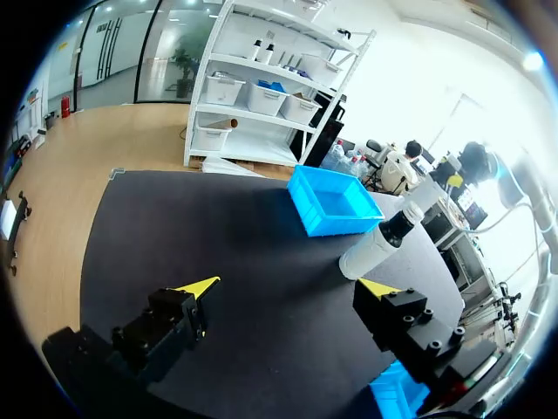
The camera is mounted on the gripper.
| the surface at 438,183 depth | 11.5 inches |
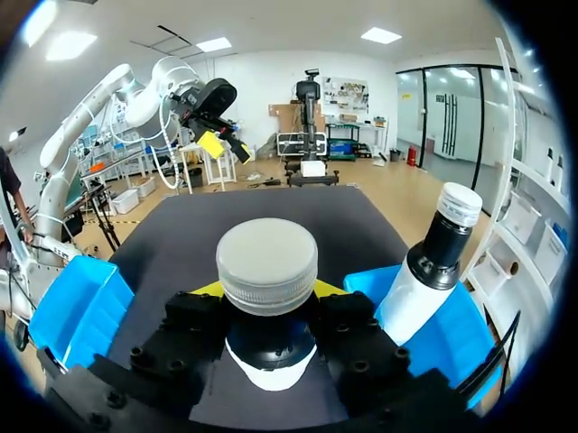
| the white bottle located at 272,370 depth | 3.2 inches |
